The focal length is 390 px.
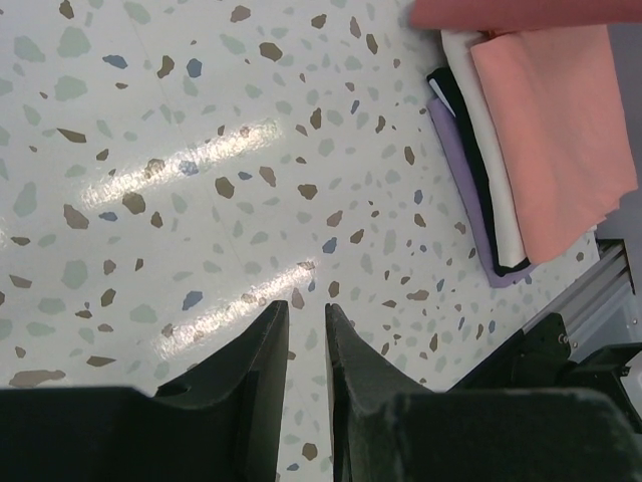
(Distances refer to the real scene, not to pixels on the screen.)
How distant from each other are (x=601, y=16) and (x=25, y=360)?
51.0cm

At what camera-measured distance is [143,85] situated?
299 mm

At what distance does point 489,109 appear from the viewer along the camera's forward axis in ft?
1.26

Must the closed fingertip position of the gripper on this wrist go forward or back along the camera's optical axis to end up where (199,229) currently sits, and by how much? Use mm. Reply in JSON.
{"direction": "forward", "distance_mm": 173}

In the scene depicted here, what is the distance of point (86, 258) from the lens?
284mm

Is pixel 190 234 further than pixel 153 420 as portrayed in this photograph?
Yes

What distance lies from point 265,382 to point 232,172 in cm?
27.5

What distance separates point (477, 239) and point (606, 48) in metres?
0.27

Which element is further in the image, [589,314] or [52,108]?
[589,314]

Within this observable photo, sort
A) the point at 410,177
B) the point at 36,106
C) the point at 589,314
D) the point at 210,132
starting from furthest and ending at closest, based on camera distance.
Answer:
the point at 589,314, the point at 410,177, the point at 210,132, the point at 36,106

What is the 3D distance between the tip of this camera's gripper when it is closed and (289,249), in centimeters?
21.3

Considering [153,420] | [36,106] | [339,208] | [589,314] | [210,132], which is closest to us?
[153,420]

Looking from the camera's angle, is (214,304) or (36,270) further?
(214,304)

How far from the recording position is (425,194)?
434mm

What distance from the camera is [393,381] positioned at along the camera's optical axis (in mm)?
77

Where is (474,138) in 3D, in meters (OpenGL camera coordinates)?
(0.155, 0.112, -0.410)

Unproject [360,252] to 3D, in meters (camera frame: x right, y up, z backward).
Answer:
(0.033, -0.008, -0.395)

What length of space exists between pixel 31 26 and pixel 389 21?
0.31 metres

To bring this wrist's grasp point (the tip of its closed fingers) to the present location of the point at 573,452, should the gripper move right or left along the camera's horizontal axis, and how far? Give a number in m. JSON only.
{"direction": "right", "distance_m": 0.028}

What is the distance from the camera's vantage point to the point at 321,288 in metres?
0.38

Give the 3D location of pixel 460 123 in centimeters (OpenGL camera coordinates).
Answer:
(14.1, 12.8, -41.1)

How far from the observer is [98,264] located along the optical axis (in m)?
0.29

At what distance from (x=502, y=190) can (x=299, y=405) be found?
293 mm

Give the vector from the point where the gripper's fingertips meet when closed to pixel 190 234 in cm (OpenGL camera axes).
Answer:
(-10.4, 3.2, -16.9)

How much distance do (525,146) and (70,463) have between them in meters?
0.42

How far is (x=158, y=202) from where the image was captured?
0.31 metres

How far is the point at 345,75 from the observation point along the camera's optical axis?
0.38 m
